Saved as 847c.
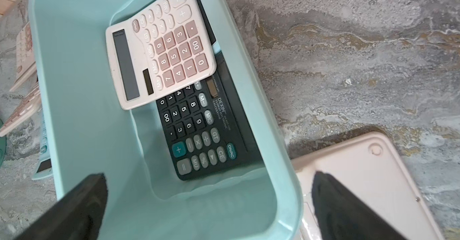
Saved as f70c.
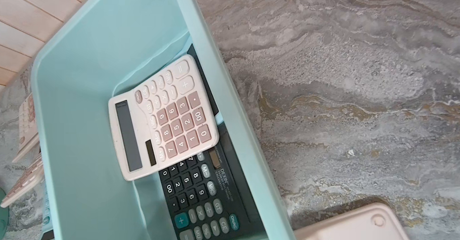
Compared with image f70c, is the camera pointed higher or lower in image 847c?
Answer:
Lower
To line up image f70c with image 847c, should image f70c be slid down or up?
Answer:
Up
